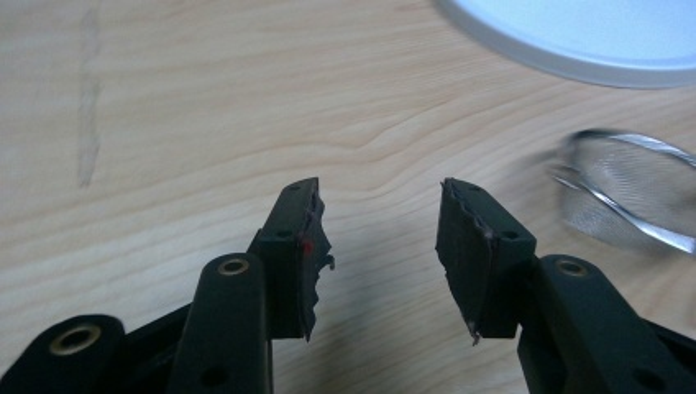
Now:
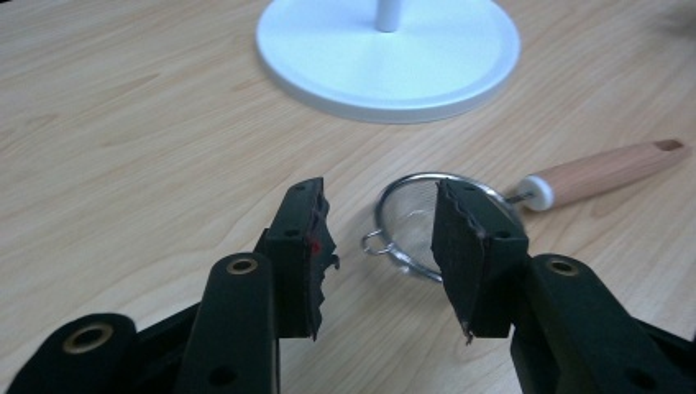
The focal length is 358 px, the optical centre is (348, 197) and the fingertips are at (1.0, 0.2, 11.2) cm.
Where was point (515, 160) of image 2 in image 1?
out of view
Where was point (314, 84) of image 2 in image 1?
[490, 16]
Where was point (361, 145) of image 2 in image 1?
[533, 92]
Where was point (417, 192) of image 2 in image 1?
[605, 152]
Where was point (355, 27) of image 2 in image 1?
out of view
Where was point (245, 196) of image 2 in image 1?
[396, 109]
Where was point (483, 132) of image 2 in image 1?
[687, 112]
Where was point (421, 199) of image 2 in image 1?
[610, 159]
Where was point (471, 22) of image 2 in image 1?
out of view
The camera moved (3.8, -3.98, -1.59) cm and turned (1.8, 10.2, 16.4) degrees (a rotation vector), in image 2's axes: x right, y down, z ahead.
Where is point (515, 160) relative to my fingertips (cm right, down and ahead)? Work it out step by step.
Match in image 1: out of view, so can't triangulate
Depth: about 22.1 cm
Right of the camera = (x - centre x) * depth / focal length = (515 - 348) * 22.1 / 358 = 10.3 cm
Down from the camera = (y - centre y) * depth / focal length = (160 - 197) * 22.1 / 358 = -2.3 cm
From the fingertips = (right, down, depth) - fingertips = (10.3, -2.3, 22.1) - (1.0, 0.2, 11.2) = (9.3, -2.5, 10.9) cm
Between the fingers? no
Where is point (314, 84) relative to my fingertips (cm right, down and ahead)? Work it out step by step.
Match in image 1: (490, 16)
Lens distortion: small
Corrected for the turn = (490, 16) rotated by (-1.8, -10.2, -16.4) degrees = (369, 15)
Shift in y = 15 - 84 = -69 px
Pixels from centre = 15 - 197 = -182 px
Depth = (focal length * move down - pixels from centre * move ahead) / shift = (358 * (-3.98) - (-182) * (-1.59)) / (-69) = (-1424.84 - 289.38) / (-69) = -1714.22 / (-69) = 24.8 cm
Right of the camera = (x - centre x) * depth / focal length = (314 - 348) * 24.8 / 358 = -2.4 cm
Down from the camera = (y - centre y) * depth / focal length = (84 - 197) * 24.8 / 358 = -7.8 cm
From the fingertips = (right, down, depth) - fingertips = (-2.4, -7.8, 24.8) - (1.0, 0.2, 11.2) = (-3.4, -8.0, 13.6) cm
Between the fingers? no
